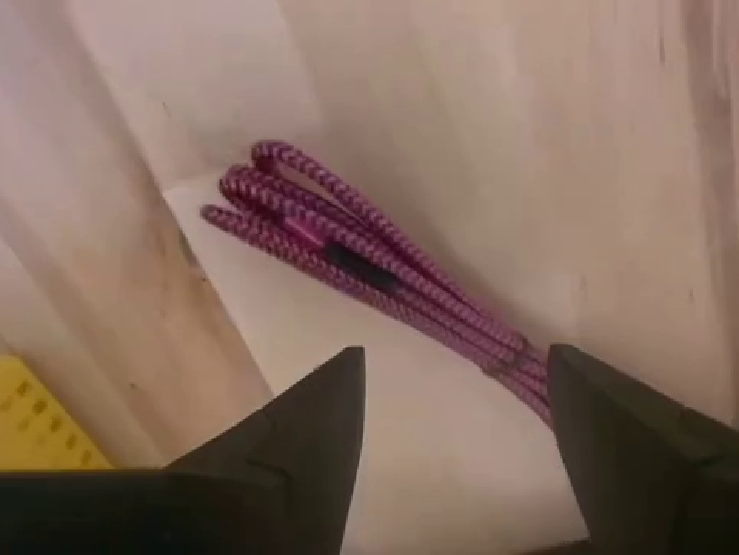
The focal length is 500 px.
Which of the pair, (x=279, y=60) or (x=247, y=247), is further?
(x=247, y=247)

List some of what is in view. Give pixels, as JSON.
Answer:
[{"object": "magenta braided USB cable", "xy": [364, 264]}]

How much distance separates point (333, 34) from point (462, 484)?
0.473 ft

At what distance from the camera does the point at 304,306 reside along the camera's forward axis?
145mm

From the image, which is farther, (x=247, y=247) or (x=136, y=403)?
(x=136, y=403)

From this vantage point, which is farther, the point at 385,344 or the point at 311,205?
the point at 385,344

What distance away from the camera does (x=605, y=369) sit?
89 millimetres

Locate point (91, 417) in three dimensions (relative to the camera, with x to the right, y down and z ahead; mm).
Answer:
(-89, 45, 169)

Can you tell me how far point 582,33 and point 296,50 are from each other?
6.5cm

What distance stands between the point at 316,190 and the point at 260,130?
0.064 feet

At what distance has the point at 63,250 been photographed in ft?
0.472

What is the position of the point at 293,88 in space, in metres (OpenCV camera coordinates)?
(-0.018, -0.045, 0.120)

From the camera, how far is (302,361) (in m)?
0.154

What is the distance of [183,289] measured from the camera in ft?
0.479

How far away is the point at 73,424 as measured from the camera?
0.163 meters

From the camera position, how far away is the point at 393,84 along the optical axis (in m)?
0.118

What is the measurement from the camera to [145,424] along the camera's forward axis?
16.9cm

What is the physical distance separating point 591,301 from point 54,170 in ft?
0.482
